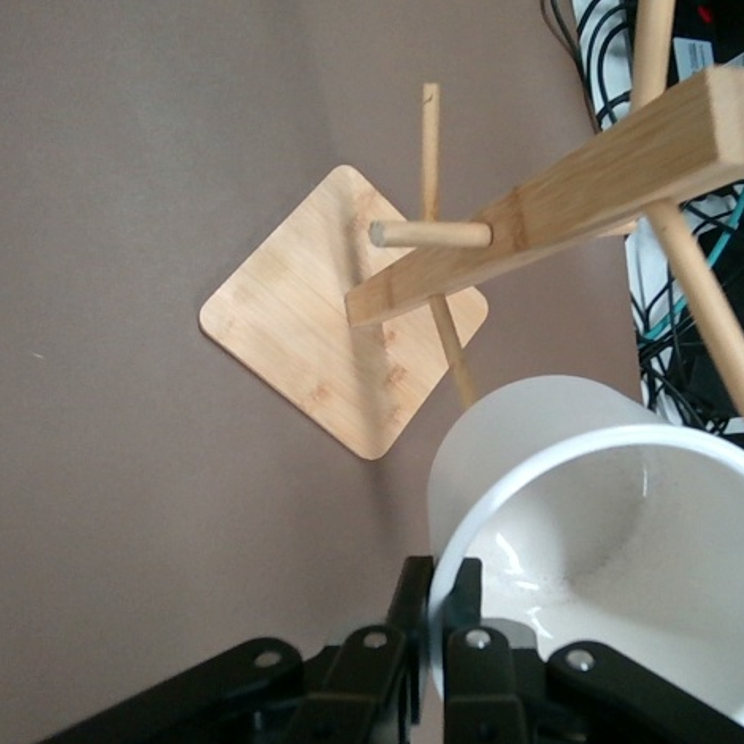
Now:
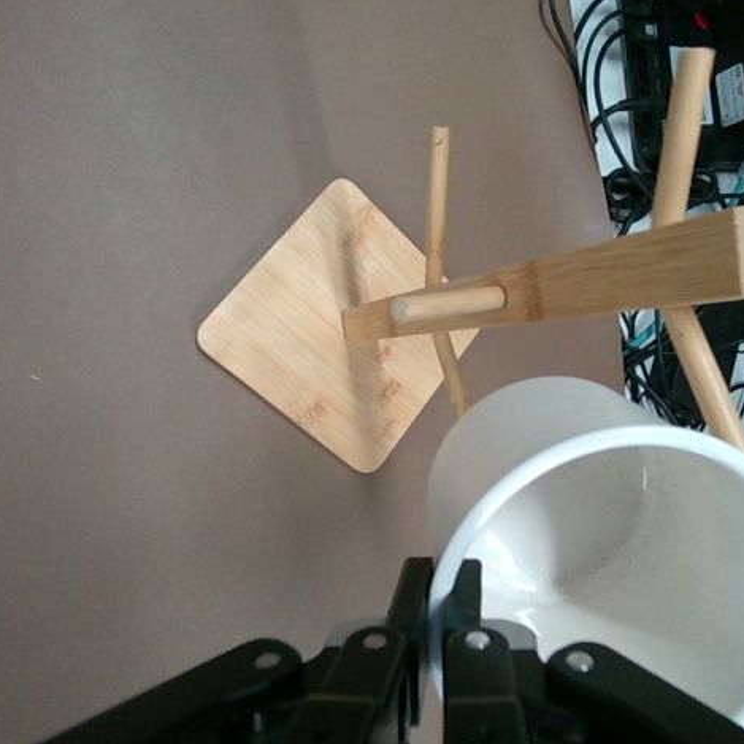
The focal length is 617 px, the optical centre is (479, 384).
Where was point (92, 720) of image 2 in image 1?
on the gripper
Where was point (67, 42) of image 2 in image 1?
[77, 34]
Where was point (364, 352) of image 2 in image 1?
[368, 337]
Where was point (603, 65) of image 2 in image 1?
[606, 59]
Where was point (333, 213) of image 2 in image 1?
[336, 198]
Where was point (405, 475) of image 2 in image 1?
[412, 464]
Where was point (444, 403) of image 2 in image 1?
[451, 392]
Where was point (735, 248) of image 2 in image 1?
[709, 109]
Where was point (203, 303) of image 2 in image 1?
[206, 286]
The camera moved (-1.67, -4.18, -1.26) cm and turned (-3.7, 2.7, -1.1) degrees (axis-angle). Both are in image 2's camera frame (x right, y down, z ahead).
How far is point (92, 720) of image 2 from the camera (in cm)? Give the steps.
Same point in image 1: it moves with the camera, so can't triangulate
Depth by eye ≈ 9.5 cm
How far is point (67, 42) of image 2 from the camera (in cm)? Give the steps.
Same point in image 1: (77, 34)
Lens distortion: small
With the camera's turn undone = (77, 34) rotated by (3.7, -2.7, 1.1) degrees = (24, -42)
Disparity in y = -42 − 42 = -84 px
Pixels from centre = -42 − 384 = -426 px
Depth = (focal length × move down − pixels from centre × move ahead) ÷ disparity = (617 × (-4.18) − (-426) × (-1.26)) ÷ (-84) = (-2579.06 − 536.76) ÷ (-84) = -3115.82 ÷ (-84) = 37.1 cm
